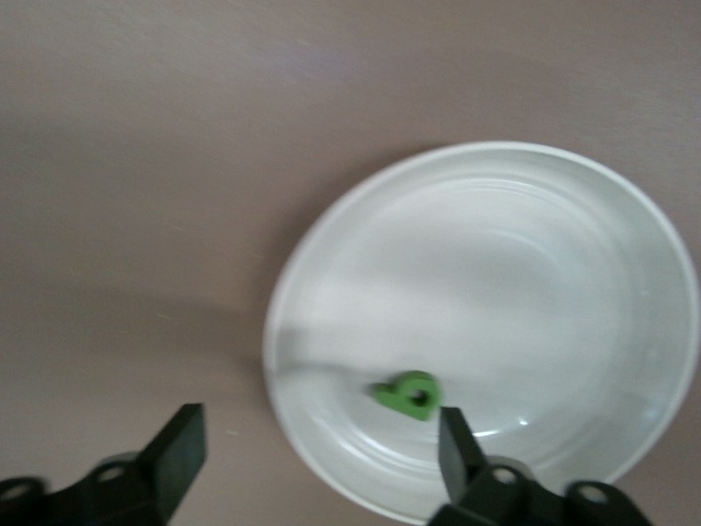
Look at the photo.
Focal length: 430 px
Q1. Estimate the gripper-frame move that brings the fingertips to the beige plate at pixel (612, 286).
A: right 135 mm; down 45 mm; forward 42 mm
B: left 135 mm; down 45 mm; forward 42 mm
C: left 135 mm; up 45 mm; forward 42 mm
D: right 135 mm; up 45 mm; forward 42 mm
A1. D

